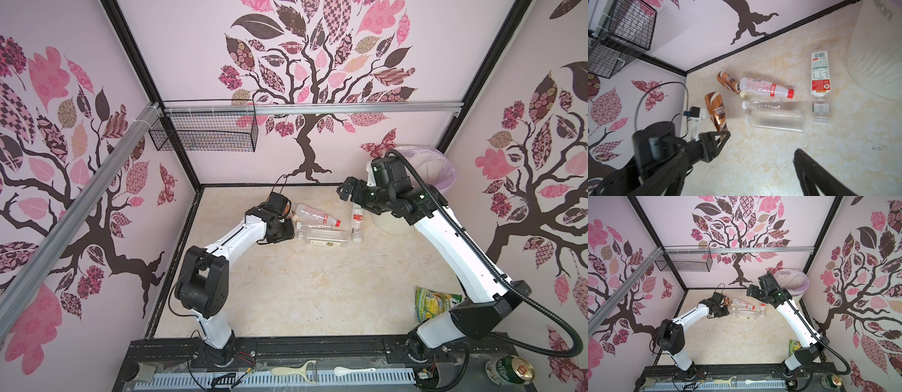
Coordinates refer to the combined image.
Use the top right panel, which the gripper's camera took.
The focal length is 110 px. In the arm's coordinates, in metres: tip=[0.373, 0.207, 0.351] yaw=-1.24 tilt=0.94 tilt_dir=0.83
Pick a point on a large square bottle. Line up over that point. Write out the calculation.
Large square bottle: pixel (775, 121)
Spot straight below the gripper: (795, 138)
Error right in the picture ≈ -0.053 m
Error up in the picture ≈ 0.052 m
Picture right, in the arm's axes = (cos(yaw), sin(yaw)) = (cos(-1.24), sin(-1.24)) = (0.325, -0.946)
Picture up, in the arm's axes = (-sin(yaw), cos(yaw)) = (0.946, 0.325)
Move = error right × picture right + error up × picture up = -0.053 × (0.325, -0.946) + 0.052 × (0.946, 0.325) = (0.032, 0.067) m
Goal = tip + move = (0.373, 0.207) + (0.032, 0.067) = (0.405, 0.274) m
Distance to move = √(0.032² + 0.067²) = 0.074 m
Lined up before moving (within 0.02 m)? 0.074 ≥ 0.02, so no
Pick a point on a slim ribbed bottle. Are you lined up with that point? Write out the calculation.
Slim ribbed bottle: pixel (761, 104)
Spot straight below the gripper: (795, 138)
Error right in the picture ≈ -0.100 m
Error up in the picture ≈ 0.116 m
Picture right, in the arm's axes = (cos(yaw), sin(yaw)) = (cos(-1.24), sin(-1.24)) = (0.325, -0.946)
Picture up, in the arm's axes = (-sin(yaw), cos(yaw)) = (0.946, 0.325)
Move = error right × picture right + error up × picture up = -0.100 × (0.325, -0.946) + 0.116 × (0.946, 0.325) = (0.077, 0.132) m
Goal = tip + move = (0.373, 0.207) + (0.077, 0.132) = (0.450, 0.339) m
Distance to move = √(0.077² + 0.132²) = 0.153 m
Lined up (within 0.02 m)? 0.153 ≥ 0.02, so no
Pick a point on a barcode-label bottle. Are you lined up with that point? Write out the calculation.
Barcode-label bottle: pixel (820, 72)
Spot straight below the gripper: (795, 138)
Error right in the picture ≈ 0.101 m
Error up in the picture ≈ 0.167 m
Picture right, in the arm's axes = (cos(yaw), sin(yaw)) = (cos(-1.24), sin(-1.24)) = (0.325, -0.946)
Picture up, in the arm's axes = (-sin(yaw), cos(yaw)) = (0.946, 0.325)
Move = error right × picture right + error up × picture up = 0.101 × (0.325, -0.946) + 0.167 × (0.946, 0.325) = (0.191, -0.041) m
Goal = tip + move = (0.373, 0.207) + (0.191, -0.041) = (0.564, 0.166) m
Distance to move = √(0.191² + (-0.041)²) = 0.195 m
Lined up (within 0.02 m)? 0.195 ≥ 0.02, so no
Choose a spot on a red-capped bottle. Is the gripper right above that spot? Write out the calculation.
Red-capped bottle: pixel (764, 88)
Spot straight below the gripper: (795, 138)
Error right in the picture ≈ -0.070 m
Error up in the picture ≈ 0.160 m
Picture right, in the arm's axes = (cos(yaw), sin(yaw)) = (cos(-1.24), sin(-1.24)) = (0.325, -0.946)
Picture up, in the arm's axes = (-sin(yaw), cos(yaw)) = (0.946, 0.325)
Move = error right × picture right + error up × picture up = -0.070 × (0.325, -0.946) + 0.160 × (0.946, 0.325) = (0.129, 0.118) m
Goal = tip + move = (0.373, 0.207) + (0.129, 0.118) = (0.502, 0.325) m
Distance to move = √(0.129² + 0.118²) = 0.175 m
Lined up (within 0.02 m)? 0.175 ≥ 0.02, so no
